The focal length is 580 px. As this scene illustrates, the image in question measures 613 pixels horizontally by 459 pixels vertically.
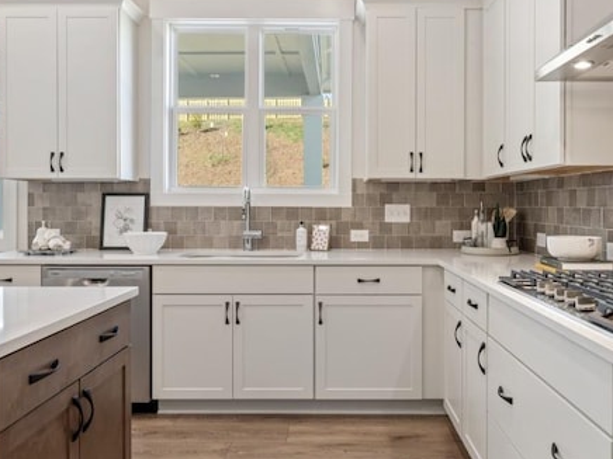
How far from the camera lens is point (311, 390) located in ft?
11.0

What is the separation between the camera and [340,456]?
2.85m

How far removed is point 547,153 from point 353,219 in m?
1.64

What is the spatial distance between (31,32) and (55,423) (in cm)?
289

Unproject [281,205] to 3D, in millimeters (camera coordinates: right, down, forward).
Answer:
(-162, -162, 3924)

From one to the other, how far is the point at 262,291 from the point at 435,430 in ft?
4.01

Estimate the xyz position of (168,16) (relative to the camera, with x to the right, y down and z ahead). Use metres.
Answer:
(-0.92, -1.43, 3.89)

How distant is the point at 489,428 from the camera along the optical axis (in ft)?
7.44

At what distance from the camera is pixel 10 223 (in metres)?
4.10

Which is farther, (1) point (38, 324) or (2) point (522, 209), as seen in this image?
(2) point (522, 209)

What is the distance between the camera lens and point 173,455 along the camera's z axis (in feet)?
9.56

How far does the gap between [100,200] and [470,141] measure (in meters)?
2.48

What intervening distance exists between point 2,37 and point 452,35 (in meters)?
2.79

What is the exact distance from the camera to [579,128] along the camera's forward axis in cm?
230

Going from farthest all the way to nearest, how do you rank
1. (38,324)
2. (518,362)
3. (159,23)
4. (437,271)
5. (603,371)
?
(159,23) → (437,271) → (518,362) → (38,324) → (603,371)

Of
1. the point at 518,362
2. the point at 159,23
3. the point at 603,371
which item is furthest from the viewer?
the point at 159,23

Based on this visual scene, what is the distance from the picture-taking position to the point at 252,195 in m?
3.95

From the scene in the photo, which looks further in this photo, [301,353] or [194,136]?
[194,136]

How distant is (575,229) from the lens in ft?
9.47

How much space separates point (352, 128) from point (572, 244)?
1.83 m

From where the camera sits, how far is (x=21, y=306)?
1762mm

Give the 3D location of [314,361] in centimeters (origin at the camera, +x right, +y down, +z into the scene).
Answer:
(5, 76, 335)

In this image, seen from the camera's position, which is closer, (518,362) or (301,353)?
(518,362)
